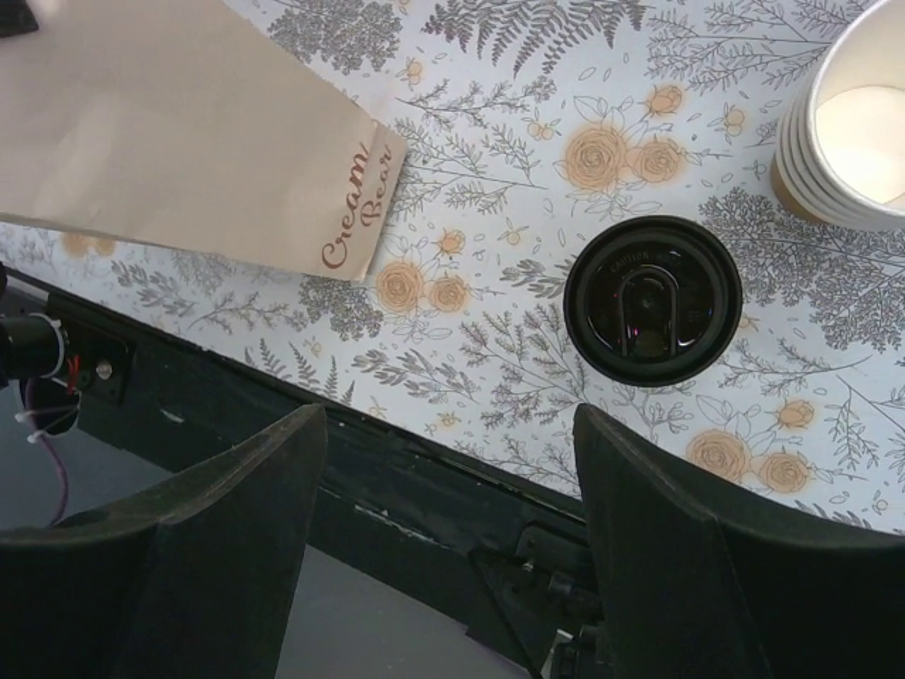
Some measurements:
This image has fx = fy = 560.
With the camera held level facing north, which way from centre lies the lid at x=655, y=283, west or east?
=> east
Would cropping away the right half of this picture keep the lid in view?
=> no
